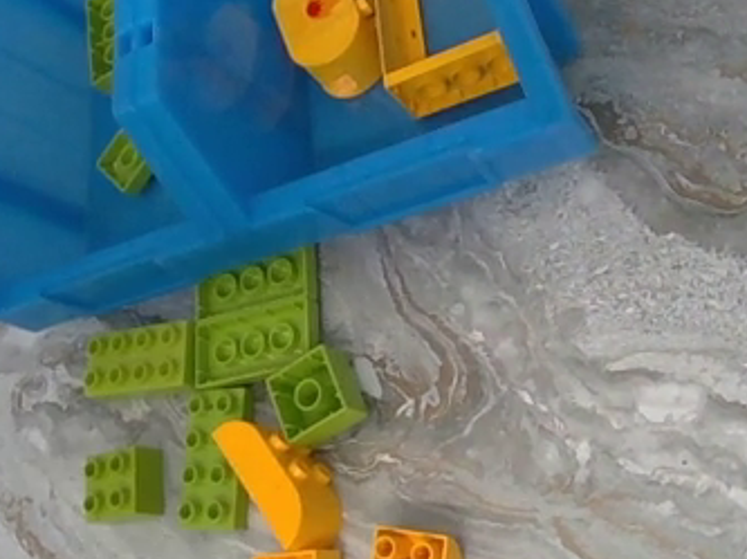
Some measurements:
> If the robot turned its wrist camera as little as possible so that the lime green brick at pixel (144,358) just slipped out of view, would it turn right or left?
Right.
> In photo terms, if a rope tied to the lime green brick at pixel (144,358) is pulled leftwards, does the lime green brick at pixel (144,358) move toward the centre or away from the centre?
Away from the centre.
